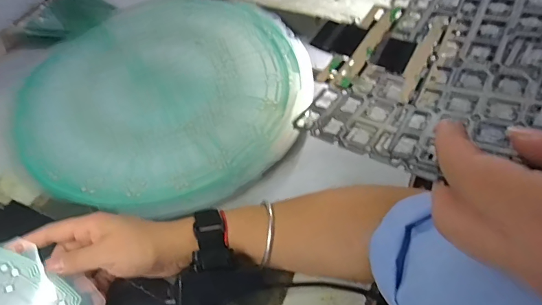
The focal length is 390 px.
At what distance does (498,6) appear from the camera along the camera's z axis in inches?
9.57

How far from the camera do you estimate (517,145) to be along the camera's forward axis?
17.5 centimetres

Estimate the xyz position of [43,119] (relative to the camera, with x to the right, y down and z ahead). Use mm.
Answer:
(-278, -40, 457)

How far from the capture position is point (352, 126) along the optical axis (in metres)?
0.217

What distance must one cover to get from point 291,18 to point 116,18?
0.911 feet

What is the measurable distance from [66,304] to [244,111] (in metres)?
0.269

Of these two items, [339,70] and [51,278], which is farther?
[51,278]

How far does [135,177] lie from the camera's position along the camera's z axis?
0.409 metres

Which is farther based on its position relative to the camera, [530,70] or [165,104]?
[165,104]

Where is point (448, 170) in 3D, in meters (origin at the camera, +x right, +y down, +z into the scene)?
(0.072, 0.007, 0.163)

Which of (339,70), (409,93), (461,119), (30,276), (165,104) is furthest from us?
(165,104)

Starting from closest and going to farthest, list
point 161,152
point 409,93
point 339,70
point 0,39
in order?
1. point 409,93
2. point 339,70
3. point 161,152
4. point 0,39

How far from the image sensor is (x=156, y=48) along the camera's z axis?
534 mm

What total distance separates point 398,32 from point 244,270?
0.804ft

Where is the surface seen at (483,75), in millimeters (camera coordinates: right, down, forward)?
(116, -42, 219)

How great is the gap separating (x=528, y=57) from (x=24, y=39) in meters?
0.670

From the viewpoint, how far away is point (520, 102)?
202mm

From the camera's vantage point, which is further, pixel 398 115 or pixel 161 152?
pixel 161 152

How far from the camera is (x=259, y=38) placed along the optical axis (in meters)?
0.537

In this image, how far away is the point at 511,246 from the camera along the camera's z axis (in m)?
0.140

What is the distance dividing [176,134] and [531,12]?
342 millimetres

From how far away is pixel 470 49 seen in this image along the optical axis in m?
0.232

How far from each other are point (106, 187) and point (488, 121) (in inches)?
13.78
